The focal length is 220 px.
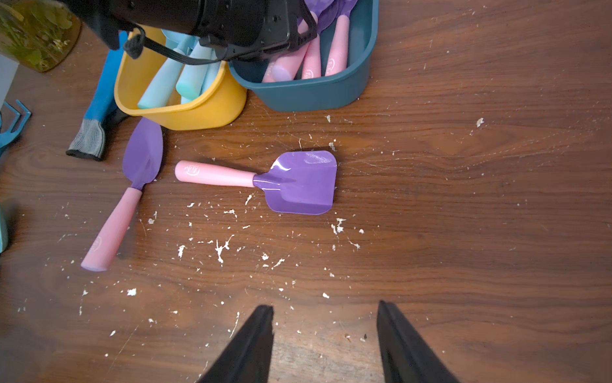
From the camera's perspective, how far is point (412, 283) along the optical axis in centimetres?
21.4

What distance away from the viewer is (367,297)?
0.222 metres

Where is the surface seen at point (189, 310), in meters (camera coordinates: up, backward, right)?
(-0.134, -0.273, -0.139)

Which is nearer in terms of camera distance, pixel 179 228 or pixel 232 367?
pixel 232 367

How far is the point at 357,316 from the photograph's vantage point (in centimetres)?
22.0

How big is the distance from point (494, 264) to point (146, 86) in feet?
1.555

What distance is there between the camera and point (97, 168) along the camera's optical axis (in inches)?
15.26

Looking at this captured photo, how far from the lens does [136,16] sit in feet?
0.495

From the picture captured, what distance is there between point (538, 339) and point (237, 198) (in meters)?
0.331

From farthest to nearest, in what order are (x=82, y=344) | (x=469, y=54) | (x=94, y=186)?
1. (x=94, y=186)
2. (x=82, y=344)
3. (x=469, y=54)

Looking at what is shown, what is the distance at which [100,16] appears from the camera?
144mm

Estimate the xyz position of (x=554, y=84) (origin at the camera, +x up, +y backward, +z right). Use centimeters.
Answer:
(10.7, -21.9, 26.5)

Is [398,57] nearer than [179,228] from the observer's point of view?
Yes

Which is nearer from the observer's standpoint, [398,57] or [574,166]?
[574,166]

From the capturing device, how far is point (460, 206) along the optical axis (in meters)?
0.219

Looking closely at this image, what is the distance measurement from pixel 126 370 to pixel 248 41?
375 millimetres

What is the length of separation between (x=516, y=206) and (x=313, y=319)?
22.9 centimetres

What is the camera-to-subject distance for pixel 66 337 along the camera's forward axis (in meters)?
0.313

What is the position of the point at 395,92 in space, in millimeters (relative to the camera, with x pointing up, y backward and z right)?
(114, -268, 112)

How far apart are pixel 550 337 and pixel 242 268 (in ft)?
0.982

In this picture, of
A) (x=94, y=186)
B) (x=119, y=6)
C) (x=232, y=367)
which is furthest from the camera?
(x=94, y=186)

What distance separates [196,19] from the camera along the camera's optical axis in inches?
6.74

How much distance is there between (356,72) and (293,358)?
0.915 ft
